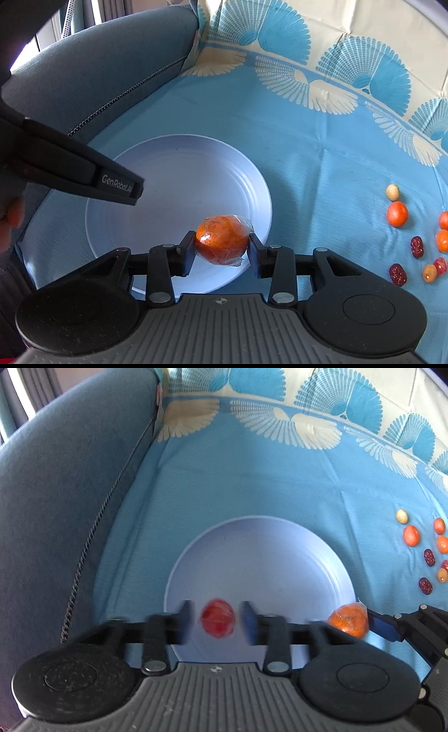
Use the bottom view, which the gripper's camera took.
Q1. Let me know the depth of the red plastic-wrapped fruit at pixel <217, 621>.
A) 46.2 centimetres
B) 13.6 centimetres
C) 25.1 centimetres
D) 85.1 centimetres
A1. B) 13.6 centimetres

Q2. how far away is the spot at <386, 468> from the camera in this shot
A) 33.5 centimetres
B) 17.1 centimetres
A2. A) 33.5 centimetres

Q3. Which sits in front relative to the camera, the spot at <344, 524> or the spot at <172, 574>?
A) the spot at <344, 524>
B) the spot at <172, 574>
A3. B) the spot at <172, 574>

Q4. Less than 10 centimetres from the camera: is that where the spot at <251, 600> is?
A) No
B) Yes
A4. A) No

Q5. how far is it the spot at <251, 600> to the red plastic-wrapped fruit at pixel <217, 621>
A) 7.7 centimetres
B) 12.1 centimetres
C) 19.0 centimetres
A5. A) 7.7 centimetres

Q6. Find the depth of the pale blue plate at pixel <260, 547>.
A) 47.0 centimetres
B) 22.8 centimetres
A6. B) 22.8 centimetres

